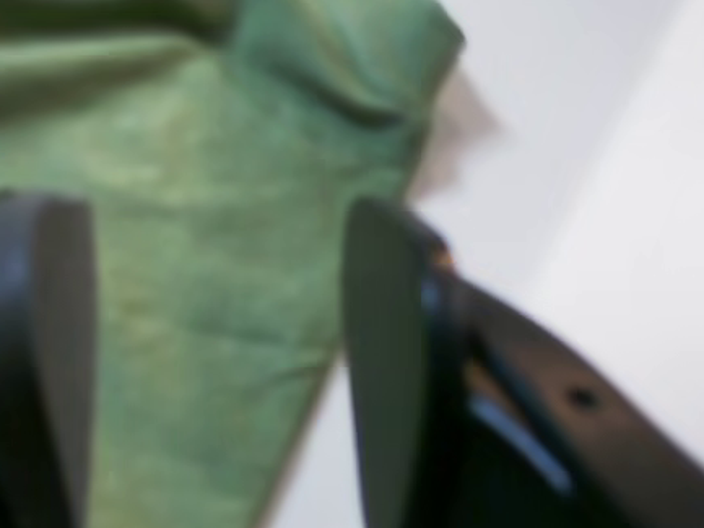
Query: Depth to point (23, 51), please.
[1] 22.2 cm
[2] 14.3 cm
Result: 1
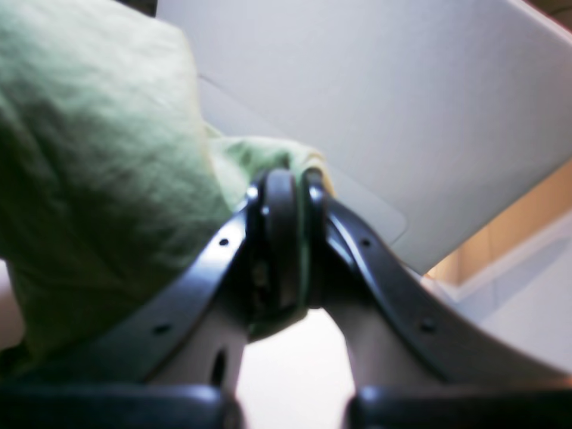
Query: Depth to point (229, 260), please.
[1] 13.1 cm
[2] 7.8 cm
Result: 2
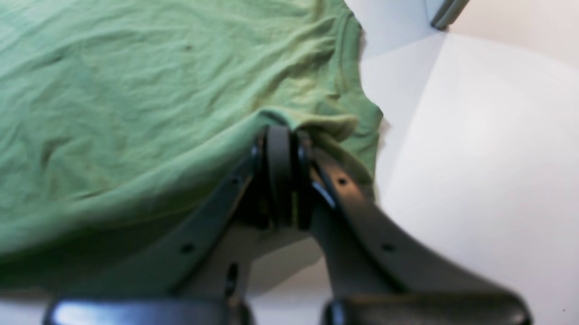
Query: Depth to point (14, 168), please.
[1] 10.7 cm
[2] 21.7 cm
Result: 2
